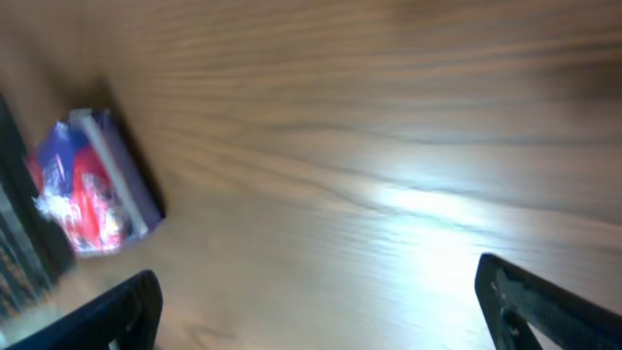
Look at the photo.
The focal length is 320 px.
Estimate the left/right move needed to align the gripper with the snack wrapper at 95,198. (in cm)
18.4 cm left
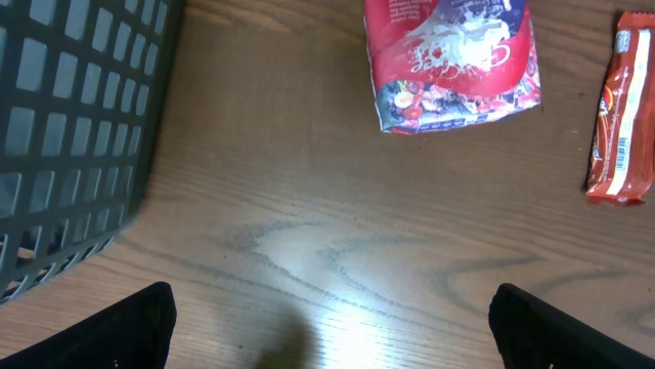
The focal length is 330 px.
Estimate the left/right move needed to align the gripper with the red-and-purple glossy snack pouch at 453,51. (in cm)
9.9 cm right
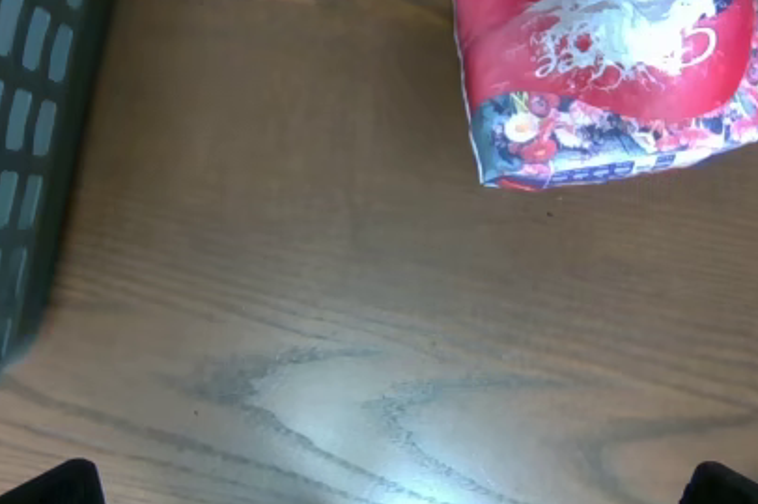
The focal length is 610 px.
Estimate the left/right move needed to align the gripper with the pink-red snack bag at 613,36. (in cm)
9.8 cm right
